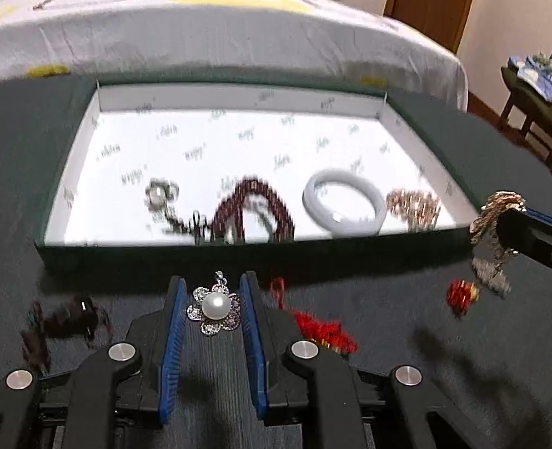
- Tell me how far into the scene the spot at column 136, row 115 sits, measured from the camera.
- 307 mm.
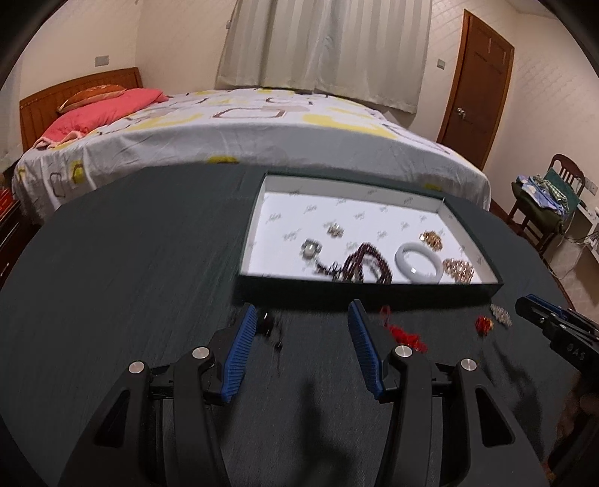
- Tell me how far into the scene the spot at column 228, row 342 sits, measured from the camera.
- 84 mm.
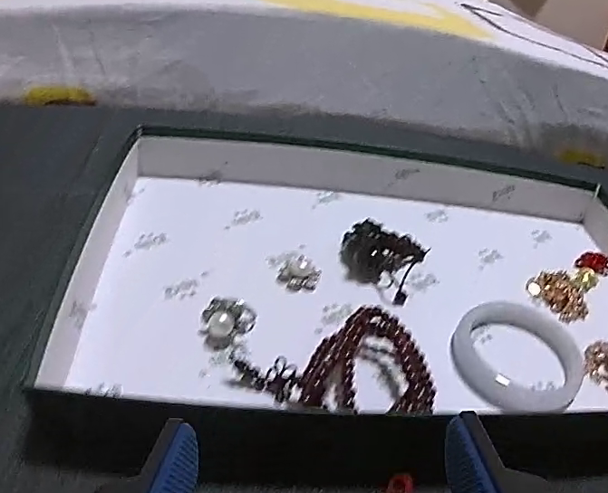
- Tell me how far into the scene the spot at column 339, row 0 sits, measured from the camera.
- 600 mm.
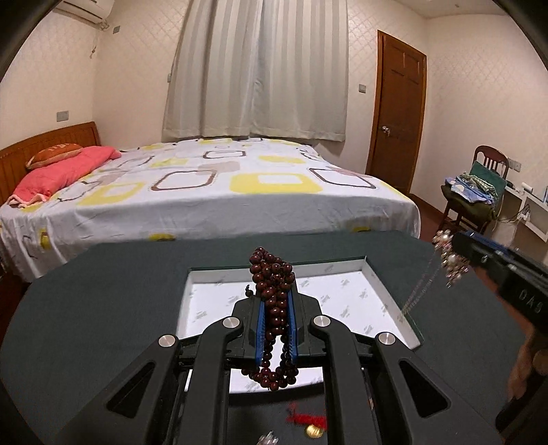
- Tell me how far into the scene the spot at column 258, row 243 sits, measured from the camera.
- 503 mm.
